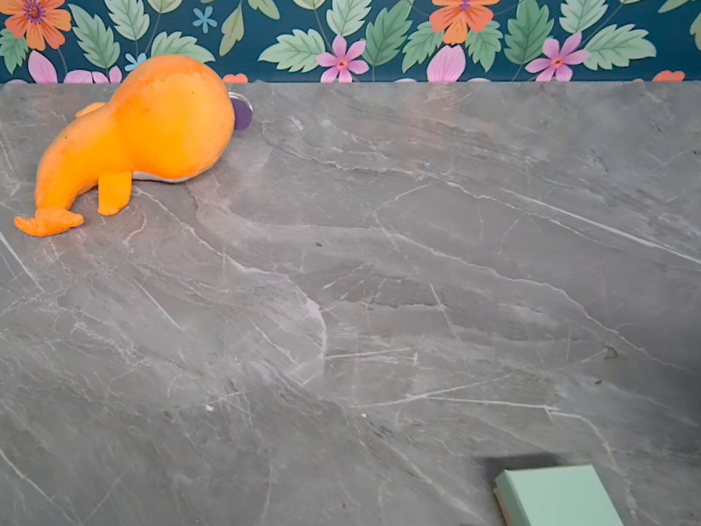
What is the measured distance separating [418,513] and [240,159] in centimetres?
33.5

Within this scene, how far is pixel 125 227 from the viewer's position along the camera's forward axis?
0.42 metres

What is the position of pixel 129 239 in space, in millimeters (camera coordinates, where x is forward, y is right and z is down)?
(417, -199, -20)

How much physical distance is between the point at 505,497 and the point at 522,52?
469 millimetres

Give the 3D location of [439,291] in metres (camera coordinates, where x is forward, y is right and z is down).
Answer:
(0.435, 0.064, 0.021)

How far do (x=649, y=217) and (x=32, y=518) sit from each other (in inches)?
21.42

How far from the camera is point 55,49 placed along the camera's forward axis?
54.9 centimetres

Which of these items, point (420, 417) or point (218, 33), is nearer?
point (420, 417)

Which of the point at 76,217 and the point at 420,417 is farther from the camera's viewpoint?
the point at 76,217

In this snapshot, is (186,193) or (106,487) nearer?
(106,487)

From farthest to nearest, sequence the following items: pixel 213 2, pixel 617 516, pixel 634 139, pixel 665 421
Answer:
1. pixel 634 139
2. pixel 213 2
3. pixel 665 421
4. pixel 617 516

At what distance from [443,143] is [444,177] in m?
0.05

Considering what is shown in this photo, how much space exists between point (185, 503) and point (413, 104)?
455 mm

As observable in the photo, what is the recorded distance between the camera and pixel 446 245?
0.47 metres

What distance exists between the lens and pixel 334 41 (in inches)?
23.23

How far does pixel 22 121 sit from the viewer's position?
0.50 metres

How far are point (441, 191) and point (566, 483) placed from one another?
25.9cm

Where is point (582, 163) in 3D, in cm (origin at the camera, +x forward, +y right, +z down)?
(56.1, 21.0, -8.9)

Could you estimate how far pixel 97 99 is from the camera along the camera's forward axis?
54.2 centimetres

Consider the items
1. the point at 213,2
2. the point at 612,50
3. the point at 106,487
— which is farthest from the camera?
the point at 612,50

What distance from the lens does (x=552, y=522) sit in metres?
0.31

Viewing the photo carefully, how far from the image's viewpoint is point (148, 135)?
1.359 feet

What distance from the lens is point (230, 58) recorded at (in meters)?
0.58
